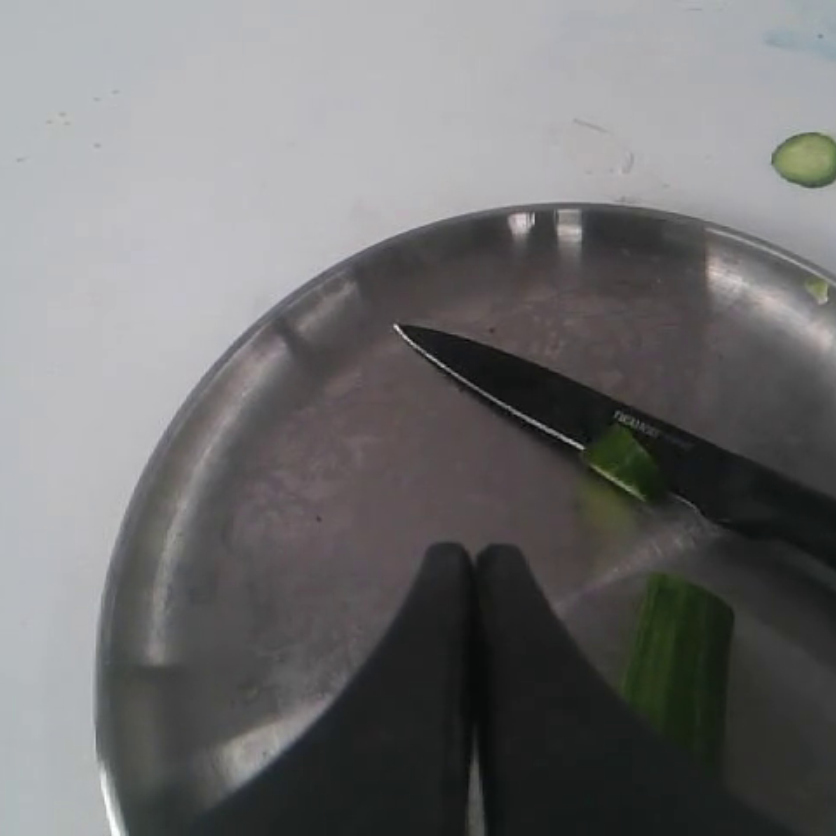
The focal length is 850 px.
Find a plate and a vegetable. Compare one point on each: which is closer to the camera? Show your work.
Plate: at (296, 492), depth ≈ 26.8 cm
Vegetable: at (676, 678), depth ≈ 22.7 cm
Compare the depths: 22.7 < 26.8
Closer to the camera: vegetable
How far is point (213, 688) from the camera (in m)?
0.238
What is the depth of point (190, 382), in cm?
29.5
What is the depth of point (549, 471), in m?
0.269
